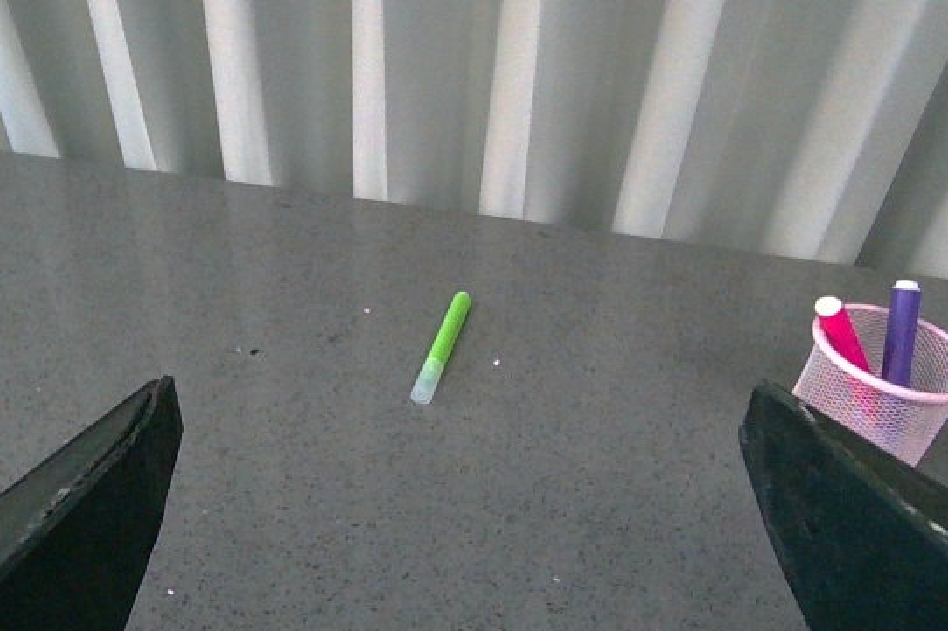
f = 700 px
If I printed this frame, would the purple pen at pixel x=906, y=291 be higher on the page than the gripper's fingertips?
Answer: yes
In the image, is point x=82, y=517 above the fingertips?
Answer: no
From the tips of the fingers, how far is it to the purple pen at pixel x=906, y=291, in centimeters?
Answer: 44
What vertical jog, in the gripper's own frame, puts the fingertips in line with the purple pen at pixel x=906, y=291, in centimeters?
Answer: down 16
